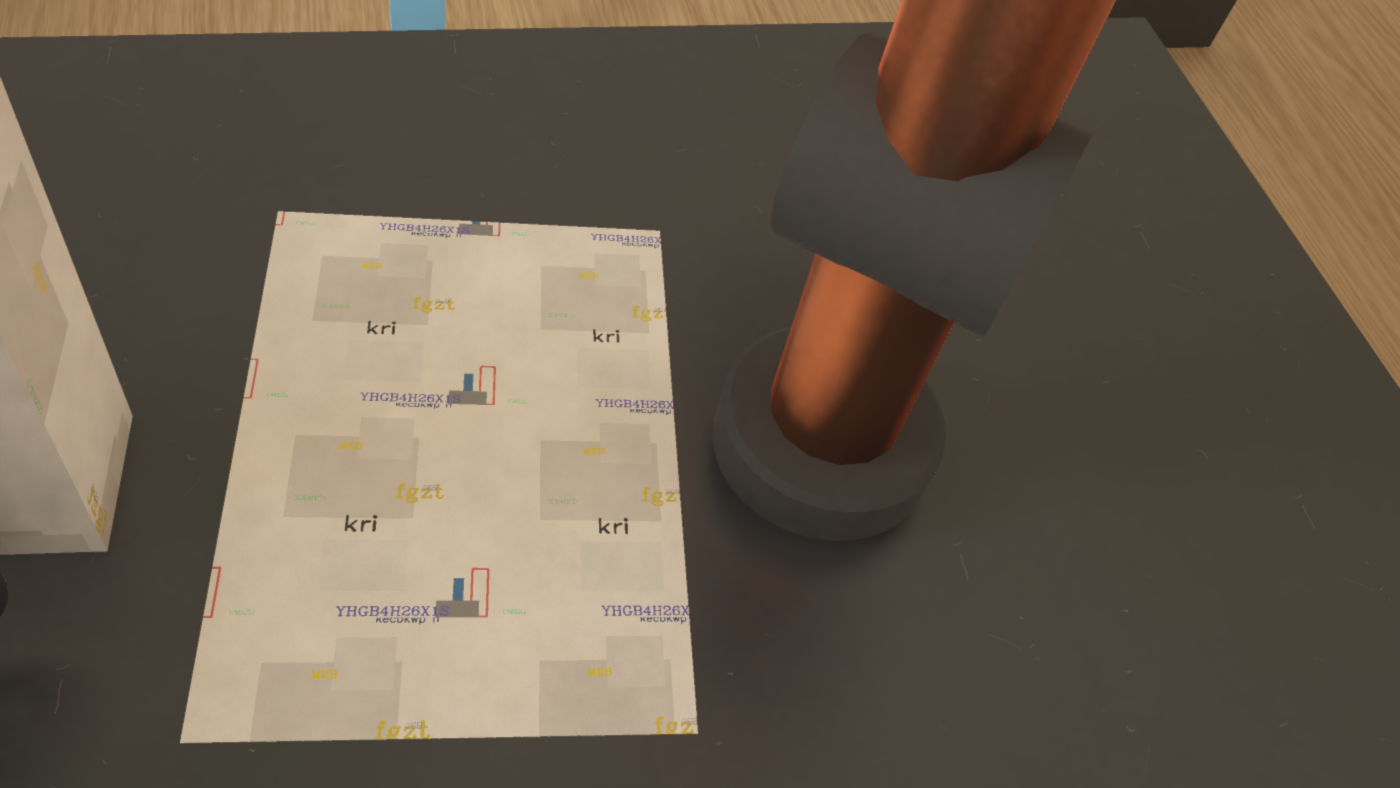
Question: is the sheet of paper thinner than 100 millimeters across
Answer: Nope.

